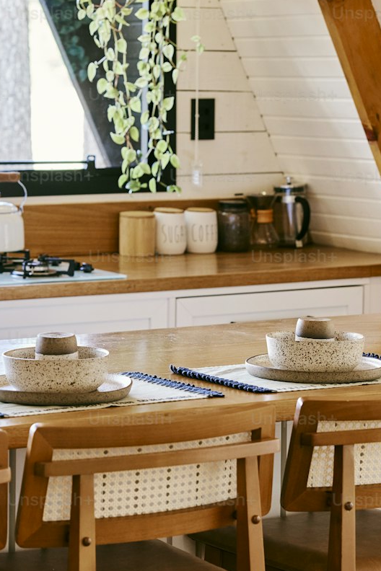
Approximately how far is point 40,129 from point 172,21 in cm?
64

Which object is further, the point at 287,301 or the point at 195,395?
the point at 287,301

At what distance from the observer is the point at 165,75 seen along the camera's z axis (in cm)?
518

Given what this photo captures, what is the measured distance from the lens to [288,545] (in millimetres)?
2550

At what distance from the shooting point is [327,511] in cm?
257

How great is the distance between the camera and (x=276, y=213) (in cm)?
531

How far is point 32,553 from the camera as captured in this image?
2498mm

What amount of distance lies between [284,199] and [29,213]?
1.01m

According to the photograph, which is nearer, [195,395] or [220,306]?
[195,395]

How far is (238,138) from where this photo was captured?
5.32 meters

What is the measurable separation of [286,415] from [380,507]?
0.29 m

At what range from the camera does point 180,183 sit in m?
5.25

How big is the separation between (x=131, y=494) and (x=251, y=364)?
742 mm

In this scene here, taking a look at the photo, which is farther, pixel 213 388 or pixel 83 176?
pixel 83 176

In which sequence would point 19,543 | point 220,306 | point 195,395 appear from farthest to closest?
1. point 220,306
2. point 195,395
3. point 19,543

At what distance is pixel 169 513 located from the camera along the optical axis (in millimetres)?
2278

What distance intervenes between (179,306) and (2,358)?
176cm

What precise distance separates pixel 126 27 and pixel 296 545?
306 centimetres

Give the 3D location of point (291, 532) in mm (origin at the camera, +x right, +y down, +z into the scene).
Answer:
(190, 465, 2626)

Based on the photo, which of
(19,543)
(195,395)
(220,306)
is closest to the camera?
(19,543)

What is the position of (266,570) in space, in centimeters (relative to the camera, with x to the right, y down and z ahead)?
(14, 52, 257)

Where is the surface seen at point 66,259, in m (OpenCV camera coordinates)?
(-0.43, -0.09, 4.81)

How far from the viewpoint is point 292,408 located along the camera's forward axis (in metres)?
2.67
